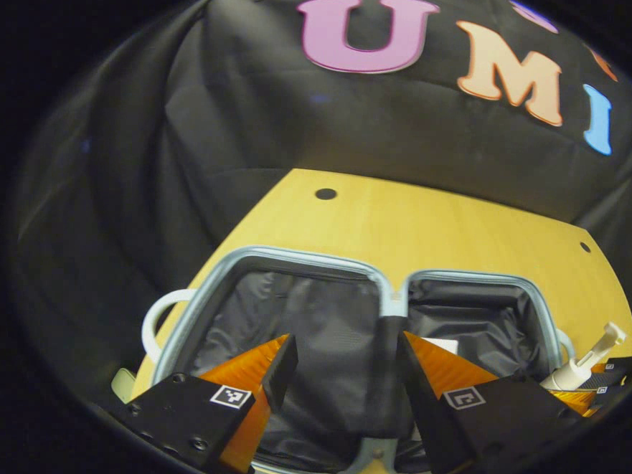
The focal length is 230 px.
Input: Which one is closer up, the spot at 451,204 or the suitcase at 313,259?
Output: suitcase at 313,259
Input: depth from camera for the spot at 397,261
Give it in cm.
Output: 36.8
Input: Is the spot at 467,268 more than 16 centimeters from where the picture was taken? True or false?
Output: True
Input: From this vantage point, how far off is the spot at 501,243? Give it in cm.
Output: 39.2
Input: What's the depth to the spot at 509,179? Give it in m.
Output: 0.455
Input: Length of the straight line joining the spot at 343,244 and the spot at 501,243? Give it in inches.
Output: 14.3
